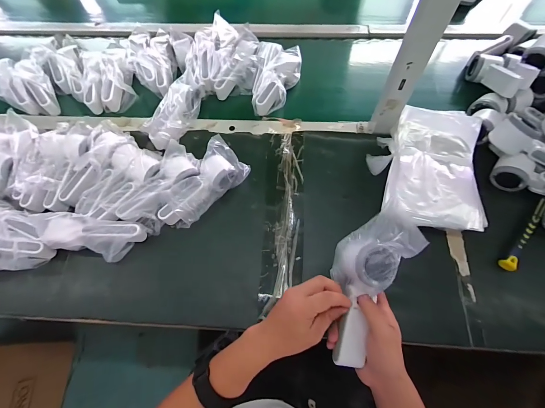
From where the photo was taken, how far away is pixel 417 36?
41.6cm

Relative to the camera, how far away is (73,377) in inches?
42.85

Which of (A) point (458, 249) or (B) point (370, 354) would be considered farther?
(A) point (458, 249)

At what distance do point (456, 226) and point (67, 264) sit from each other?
0.709 meters

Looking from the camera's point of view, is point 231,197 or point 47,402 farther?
point 47,402

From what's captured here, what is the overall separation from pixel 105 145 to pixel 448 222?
0.653 metres

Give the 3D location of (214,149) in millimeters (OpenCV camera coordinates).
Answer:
(-108, -103, 528)

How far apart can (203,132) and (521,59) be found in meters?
0.704

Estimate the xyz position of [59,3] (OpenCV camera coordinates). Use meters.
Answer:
(-1.018, -0.962, 1.347)

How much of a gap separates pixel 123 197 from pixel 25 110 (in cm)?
39.4

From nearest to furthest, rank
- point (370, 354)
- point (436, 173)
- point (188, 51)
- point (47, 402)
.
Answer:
point (370, 354) < point (436, 173) < point (188, 51) < point (47, 402)

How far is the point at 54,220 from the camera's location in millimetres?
491

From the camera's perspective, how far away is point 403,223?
0.412 metres

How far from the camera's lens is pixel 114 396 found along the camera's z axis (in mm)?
1075

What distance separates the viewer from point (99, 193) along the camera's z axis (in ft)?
1.775

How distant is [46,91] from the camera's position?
642 millimetres

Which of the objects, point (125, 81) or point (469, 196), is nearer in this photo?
point (469, 196)

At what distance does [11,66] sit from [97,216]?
47.8 centimetres

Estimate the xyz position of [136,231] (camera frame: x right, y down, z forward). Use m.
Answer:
(-0.245, 0.049, 0.507)

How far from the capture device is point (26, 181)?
531 millimetres

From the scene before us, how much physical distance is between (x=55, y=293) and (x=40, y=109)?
18.29 inches

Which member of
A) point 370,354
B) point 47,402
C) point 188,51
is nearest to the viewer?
point 370,354

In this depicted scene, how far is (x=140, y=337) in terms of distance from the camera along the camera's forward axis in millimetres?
1133
